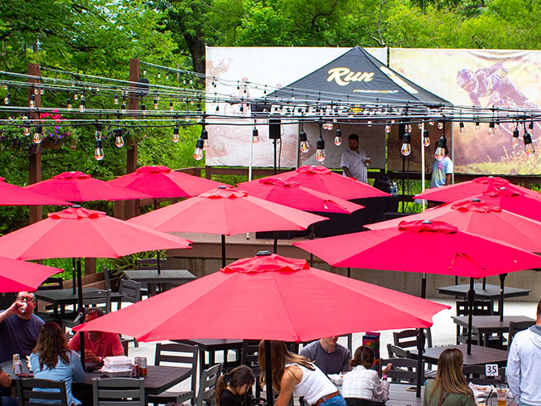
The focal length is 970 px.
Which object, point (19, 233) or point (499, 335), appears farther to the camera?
point (499, 335)

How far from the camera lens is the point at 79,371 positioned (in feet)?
31.7

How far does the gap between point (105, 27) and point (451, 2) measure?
43.9 ft

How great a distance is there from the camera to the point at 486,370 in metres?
9.54

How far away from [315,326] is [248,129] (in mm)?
17586

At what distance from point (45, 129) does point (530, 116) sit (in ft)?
35.6

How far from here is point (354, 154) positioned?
20868 mm

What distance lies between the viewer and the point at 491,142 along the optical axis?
71.9 ft

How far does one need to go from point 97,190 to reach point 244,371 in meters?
8.04

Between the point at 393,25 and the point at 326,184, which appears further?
the point at 393,25

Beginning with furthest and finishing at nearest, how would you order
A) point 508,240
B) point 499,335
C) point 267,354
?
point 499,335
point 508,240
point 267,354

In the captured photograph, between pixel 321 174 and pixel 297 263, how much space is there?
32.6 feet

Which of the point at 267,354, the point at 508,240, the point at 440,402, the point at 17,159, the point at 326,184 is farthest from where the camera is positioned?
the point at 17,159

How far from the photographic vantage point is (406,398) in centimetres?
921

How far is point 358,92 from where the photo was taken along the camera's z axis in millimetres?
20492

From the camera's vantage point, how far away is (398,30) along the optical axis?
102ft

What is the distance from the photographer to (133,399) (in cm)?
952

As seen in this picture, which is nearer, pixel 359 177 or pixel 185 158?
pixel 359 177

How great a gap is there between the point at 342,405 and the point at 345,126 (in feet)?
47.4

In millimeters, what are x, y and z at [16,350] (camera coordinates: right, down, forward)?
(-2803, 1632, 10846)

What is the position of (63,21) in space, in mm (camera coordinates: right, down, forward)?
(-5342, -4674, 25462)

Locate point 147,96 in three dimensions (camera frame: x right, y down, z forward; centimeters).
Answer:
(-305, -265, 2447)

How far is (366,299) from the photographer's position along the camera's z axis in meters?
6.19
